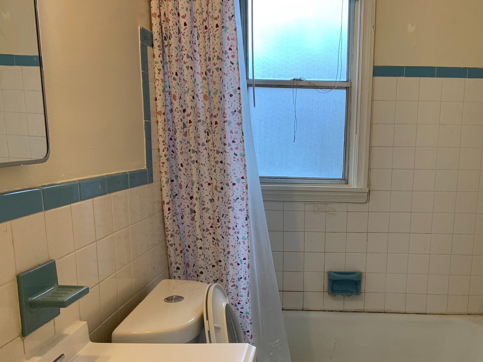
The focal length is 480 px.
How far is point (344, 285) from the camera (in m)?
2.51
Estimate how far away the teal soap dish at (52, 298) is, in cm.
95.2
